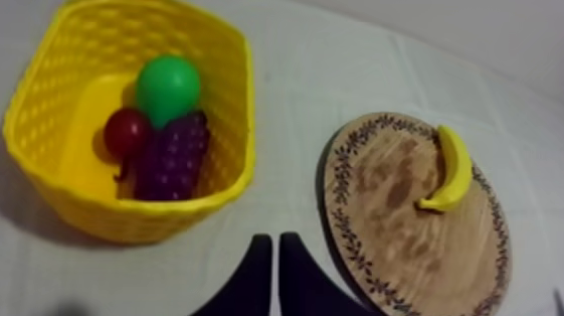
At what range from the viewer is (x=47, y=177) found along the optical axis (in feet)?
0.661

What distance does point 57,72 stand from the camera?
0.296m

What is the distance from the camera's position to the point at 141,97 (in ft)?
1.150

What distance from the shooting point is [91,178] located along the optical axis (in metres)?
0.321

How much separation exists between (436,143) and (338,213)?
22.2cm

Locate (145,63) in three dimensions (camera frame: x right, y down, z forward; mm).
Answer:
(-144, -99, 385)

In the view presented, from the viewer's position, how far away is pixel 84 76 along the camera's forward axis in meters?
0.354

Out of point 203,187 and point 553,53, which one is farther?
point 553,53

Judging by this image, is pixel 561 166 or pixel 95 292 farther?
pixel 561 166

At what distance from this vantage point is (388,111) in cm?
53.3

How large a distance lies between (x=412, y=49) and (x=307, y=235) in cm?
45.0

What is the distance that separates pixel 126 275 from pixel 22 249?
0.307ft

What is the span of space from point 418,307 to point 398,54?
0.432 meters

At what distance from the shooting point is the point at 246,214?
14.50 inches

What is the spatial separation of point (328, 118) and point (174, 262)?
10.36 inches

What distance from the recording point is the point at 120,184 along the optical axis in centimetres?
32.8

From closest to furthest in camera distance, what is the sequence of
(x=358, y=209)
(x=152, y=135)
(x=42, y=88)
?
(x=42, y=88), (x=152, y=135), (x=358, y=209)

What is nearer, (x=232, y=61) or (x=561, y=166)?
(x=232, y=61)

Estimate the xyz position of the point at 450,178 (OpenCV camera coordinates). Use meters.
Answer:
(0.221, 0.028, 0.476)

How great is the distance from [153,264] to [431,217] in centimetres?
32.0

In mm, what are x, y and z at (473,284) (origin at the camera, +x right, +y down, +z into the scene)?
(228, 150, 405)

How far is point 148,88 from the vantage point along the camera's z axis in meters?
0.344

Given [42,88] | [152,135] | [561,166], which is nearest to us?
[42,88]
